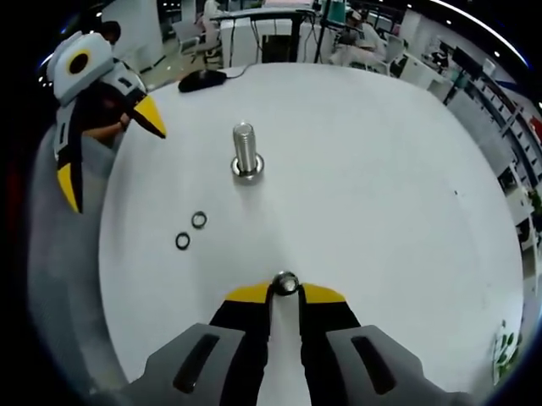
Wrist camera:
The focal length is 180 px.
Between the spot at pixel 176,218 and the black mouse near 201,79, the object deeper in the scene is the black mouse near 201,79.
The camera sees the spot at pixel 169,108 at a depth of 27.1 cm.
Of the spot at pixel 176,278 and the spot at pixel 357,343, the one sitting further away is the spot at pixel 176,278.
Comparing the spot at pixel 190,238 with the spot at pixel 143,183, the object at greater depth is the spot at pixel 143,183.
